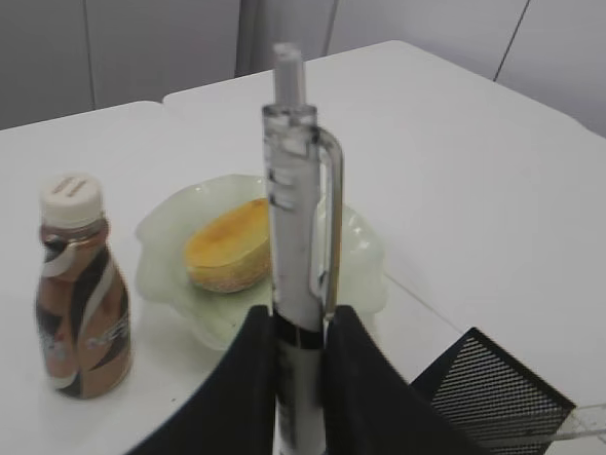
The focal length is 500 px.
distance camera pixel (346, 228) Around 19.9 in.
Pixel (126, 7) nearer to the lens than pixel (385, 382)? No.
Which one's nearer, pixel (80, 261) or pixel (231, 67)? Pixel (80, 261).
dist pixel (231, 67) to pixel (385, 382)? Around 59.9 in.
depth from camera for pixel (469, 448) Around 2.6 in.
Could you estimate how far pixel (544, 328) is from the camera? Around 19.5 in.
Tell me how far it is between pixel (346, 228) and pixel (80, 261). Around 10.6 in.
